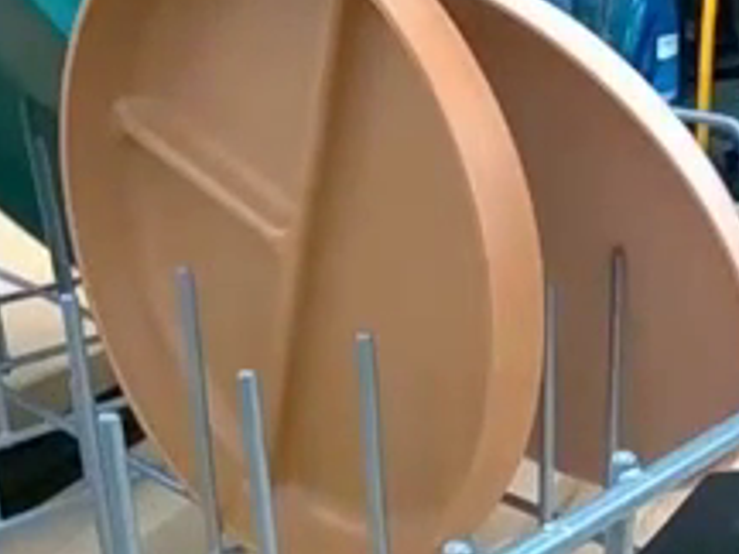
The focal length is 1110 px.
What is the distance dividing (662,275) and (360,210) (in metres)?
0.076

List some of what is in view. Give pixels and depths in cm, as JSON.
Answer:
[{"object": "tan plate", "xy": [299, 227], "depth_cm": 29.5}]

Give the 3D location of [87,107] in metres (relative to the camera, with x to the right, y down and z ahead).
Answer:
(-0.076, -0.047, 0.345)

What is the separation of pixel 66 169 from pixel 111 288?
0.037 m

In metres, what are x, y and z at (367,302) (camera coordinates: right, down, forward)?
(0.001, 0.007, 0.292)

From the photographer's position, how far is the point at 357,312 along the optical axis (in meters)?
0.296

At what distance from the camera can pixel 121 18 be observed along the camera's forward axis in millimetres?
327

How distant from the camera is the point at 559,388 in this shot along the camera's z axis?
0.301 metres

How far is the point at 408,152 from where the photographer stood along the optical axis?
266 millimetres

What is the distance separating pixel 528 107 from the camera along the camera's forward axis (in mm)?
266

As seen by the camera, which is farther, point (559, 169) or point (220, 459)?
point (220, 459)

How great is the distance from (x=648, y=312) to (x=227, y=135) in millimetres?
125

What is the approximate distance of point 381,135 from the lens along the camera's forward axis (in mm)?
271

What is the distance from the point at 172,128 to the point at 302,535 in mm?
120

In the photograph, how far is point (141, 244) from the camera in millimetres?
359

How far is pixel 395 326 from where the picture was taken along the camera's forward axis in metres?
0.286
